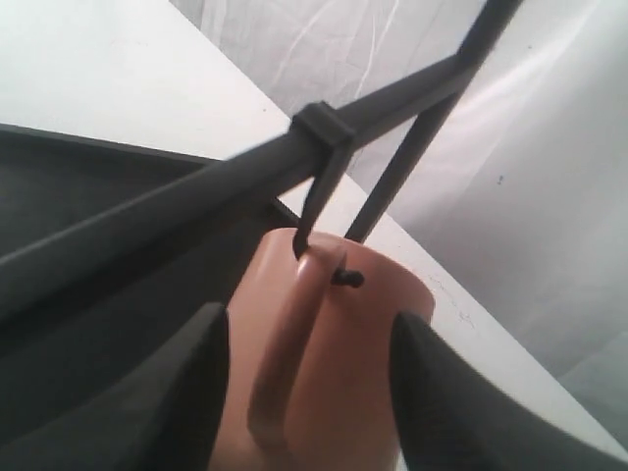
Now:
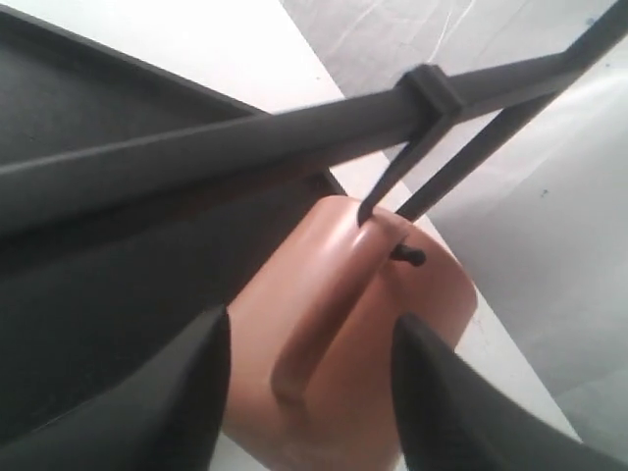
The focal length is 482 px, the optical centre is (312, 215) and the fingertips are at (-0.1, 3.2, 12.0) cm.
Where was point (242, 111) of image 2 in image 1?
[194, 164]
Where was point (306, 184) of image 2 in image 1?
[257, 218]
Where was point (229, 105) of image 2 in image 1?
[180, 161]
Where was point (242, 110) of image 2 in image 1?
[194, 163]
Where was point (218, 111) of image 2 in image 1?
[171, 169]
